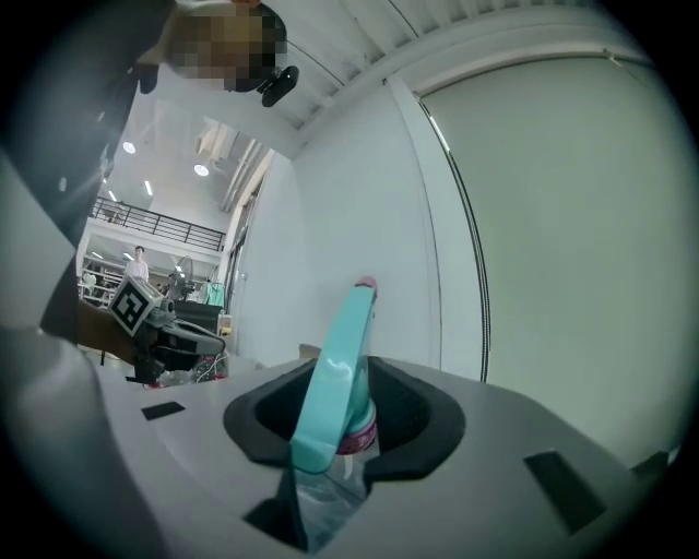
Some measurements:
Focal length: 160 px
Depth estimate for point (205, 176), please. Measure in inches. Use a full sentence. Point (205, 176) sits 159.8 inches from the camera.
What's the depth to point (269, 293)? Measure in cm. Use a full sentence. From the lens, point (269, 293) is about 122.7 centimetres away.
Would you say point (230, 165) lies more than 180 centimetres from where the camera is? Yes
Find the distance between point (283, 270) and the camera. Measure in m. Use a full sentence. Measured from the camera, point (283, 270) is 1.118 metres away.
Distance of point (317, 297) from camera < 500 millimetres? No
